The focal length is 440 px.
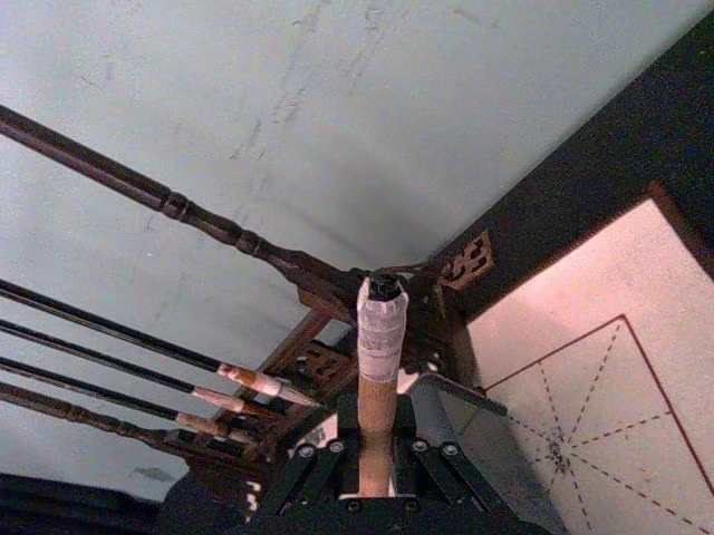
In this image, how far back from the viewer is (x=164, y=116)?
1.002ft

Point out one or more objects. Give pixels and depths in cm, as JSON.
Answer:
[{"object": "handle", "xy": [378, 390], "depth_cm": 14.4}]

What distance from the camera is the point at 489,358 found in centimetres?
27.5

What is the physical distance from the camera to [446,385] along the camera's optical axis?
0.222 m

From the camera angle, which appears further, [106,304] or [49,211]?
[106,304]

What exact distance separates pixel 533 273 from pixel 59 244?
40.3cm

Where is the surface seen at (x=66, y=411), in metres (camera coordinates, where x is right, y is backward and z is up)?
(-0.235, -0.355, -0.118)

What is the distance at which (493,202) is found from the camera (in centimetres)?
35.1

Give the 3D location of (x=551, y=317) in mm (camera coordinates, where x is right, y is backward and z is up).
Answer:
(111, -246, -28)

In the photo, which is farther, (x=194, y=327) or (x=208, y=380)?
(x=208, y=380)

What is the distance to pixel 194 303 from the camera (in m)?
0.454

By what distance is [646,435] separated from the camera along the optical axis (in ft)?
0.594

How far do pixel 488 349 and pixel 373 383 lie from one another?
159 mm

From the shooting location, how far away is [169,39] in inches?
10.60

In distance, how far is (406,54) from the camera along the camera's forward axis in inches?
10.73

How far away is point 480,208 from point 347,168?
11.3 cm

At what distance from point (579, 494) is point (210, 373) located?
45.1 cm

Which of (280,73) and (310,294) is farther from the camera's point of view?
(280,73)
